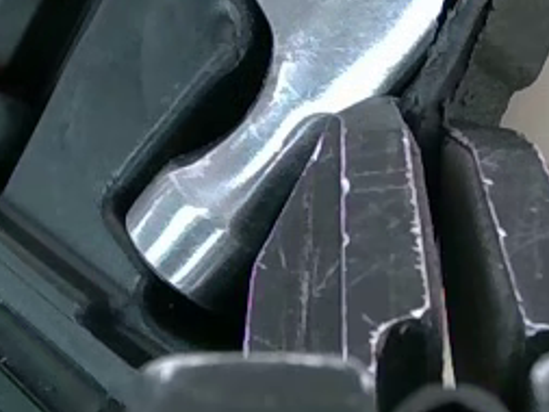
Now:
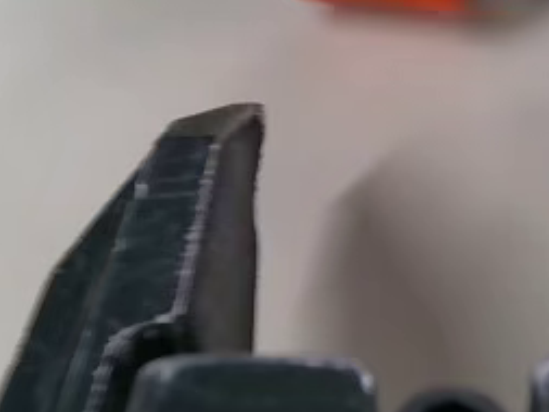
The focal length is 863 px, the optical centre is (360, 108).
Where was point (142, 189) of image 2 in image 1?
on the gripper
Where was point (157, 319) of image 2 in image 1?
on the gripper
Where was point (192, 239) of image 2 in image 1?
on the gripper
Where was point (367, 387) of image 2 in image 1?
on the gripper
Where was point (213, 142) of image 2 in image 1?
on the gripper
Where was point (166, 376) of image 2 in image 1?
on the gripper
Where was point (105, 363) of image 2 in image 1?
on the gripper
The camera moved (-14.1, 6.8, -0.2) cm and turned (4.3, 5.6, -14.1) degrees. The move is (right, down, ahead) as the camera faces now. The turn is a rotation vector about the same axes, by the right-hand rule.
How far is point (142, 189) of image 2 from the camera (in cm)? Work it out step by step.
Same point in image 1: it moves with the camera, so can't triangulate
Estimated depth ~ 7.5 cm
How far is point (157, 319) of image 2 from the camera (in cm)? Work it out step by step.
Same point in image 1: it moves with the camera, so can't triangulate
Estimated depth ~ 6.2 cm
